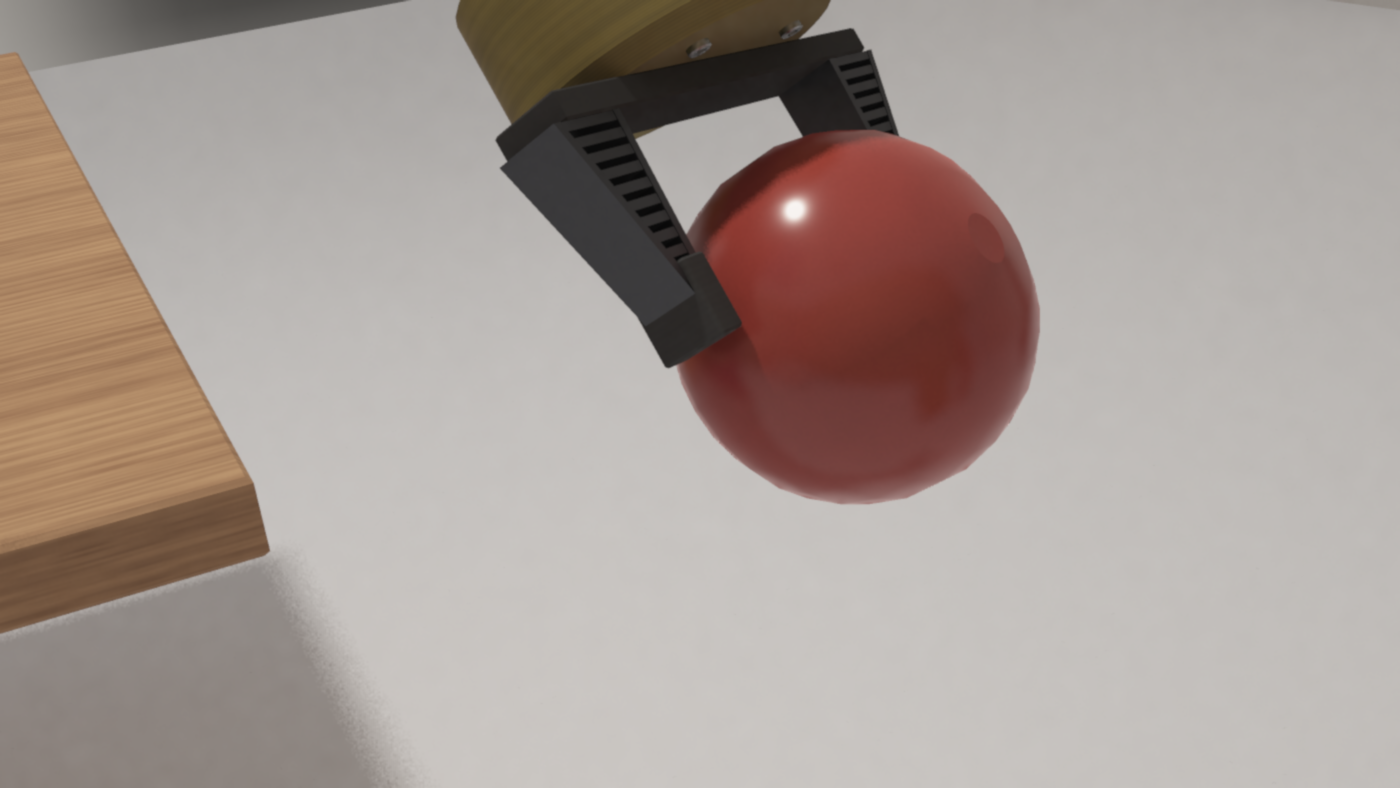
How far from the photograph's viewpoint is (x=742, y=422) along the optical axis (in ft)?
1.057

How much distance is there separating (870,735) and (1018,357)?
3.693 ft

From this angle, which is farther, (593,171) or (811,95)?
(811,95)

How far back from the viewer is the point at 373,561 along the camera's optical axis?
1808 millimetres

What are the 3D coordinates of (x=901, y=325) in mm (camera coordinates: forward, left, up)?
(307, -36, 12)

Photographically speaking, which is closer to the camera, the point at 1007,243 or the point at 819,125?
the point at 1007,243

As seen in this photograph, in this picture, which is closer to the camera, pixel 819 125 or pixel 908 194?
pixel 908 194

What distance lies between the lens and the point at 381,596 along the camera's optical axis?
173.4 cm

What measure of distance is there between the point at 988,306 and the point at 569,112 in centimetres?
8.5

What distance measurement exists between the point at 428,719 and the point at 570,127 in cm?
127.3

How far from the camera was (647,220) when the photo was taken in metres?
0.307

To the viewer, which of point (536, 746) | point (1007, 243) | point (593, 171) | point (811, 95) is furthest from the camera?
point (536, 746)

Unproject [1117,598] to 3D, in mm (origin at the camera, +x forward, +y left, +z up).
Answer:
(1561, -382, -187)

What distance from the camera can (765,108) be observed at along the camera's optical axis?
348.3cm

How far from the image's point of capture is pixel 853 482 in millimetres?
324

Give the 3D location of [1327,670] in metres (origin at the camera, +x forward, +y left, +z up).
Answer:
(1.417, -0.521, -0.229)

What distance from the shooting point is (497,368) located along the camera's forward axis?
7.523 ft

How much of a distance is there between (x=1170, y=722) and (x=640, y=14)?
1.181 meters

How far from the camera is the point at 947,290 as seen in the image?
31.0 cm

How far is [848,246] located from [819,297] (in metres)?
0.011

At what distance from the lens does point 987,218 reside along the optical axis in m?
0.325

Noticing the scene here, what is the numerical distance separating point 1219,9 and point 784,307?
3813mm

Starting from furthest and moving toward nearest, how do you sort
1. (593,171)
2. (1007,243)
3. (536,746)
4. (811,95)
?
(536,746)
(811,95)
(1007,243)
(593,171)
